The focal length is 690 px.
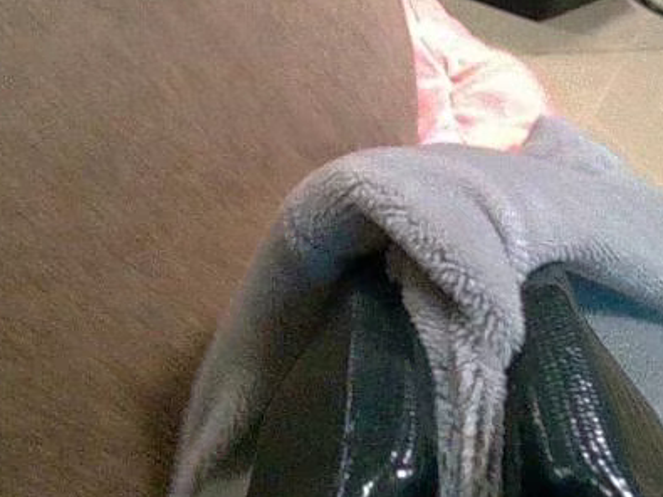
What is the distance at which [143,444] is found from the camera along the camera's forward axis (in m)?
0.125

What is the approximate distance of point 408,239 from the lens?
7.2 centimetres

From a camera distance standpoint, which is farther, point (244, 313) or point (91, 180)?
point (91, 180)

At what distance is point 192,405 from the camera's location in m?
0.125

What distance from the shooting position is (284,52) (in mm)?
178

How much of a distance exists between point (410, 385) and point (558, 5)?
124.9 centimetres

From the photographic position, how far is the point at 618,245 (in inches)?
3.95

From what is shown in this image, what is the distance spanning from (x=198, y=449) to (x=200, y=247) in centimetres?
4.7

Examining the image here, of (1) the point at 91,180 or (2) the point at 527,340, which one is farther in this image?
(1) the point at 91,180

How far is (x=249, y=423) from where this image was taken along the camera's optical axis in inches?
4.04

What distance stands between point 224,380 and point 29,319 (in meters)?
0.037

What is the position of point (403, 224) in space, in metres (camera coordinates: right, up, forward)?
(0.008, 0.003, 0.072)

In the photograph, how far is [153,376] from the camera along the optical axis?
12.8cm

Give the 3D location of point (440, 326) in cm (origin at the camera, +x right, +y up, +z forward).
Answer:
(1.1, -0.8, 7.0)

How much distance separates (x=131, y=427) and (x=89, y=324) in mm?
19

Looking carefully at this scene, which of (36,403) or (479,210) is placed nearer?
(479,210)

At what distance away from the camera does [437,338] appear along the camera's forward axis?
70 mm

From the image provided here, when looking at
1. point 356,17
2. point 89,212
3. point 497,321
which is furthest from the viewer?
point 356,17

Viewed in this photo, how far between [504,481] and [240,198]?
0.101 m

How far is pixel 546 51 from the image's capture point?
1.079m

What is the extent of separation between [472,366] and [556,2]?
122.7 cm

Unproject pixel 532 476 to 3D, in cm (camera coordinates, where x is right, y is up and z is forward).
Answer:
(1.8, -2.0, 6.1)

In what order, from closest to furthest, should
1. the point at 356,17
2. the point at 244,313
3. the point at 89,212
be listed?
the point at 244,313 → the point at 89,212 → the point at 356,17
